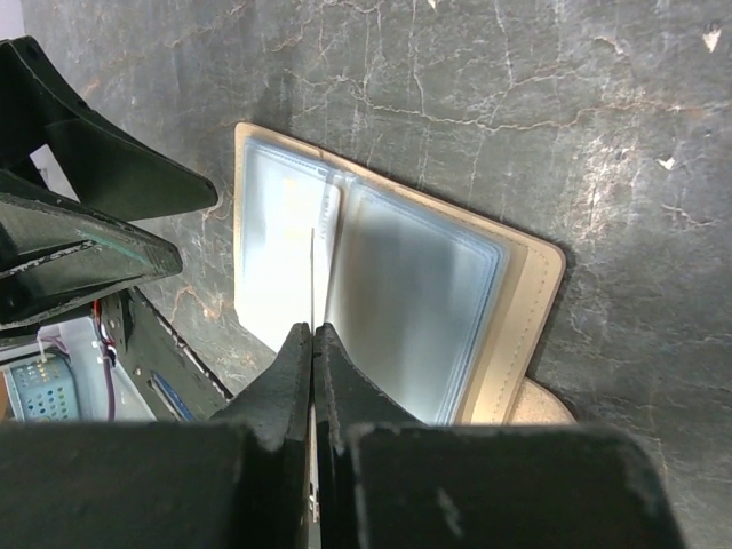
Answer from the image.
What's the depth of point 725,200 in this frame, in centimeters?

10.7 cm

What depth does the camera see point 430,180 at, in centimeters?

16.0 cm

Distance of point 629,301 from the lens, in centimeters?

12.4 cm

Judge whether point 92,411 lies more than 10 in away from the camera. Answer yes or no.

yes

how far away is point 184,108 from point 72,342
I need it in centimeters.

61.2 cm

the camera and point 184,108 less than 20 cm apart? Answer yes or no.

no

